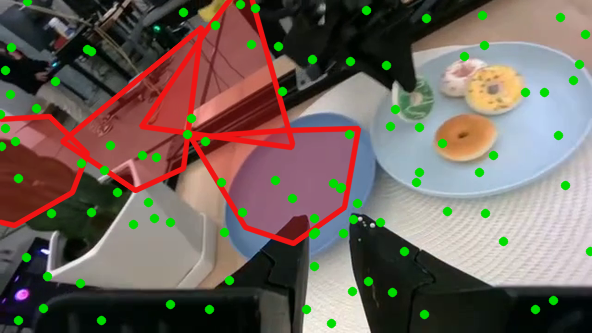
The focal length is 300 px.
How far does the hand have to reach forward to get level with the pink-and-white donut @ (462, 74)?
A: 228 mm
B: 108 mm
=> A
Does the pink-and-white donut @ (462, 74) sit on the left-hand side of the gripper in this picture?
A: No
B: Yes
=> A
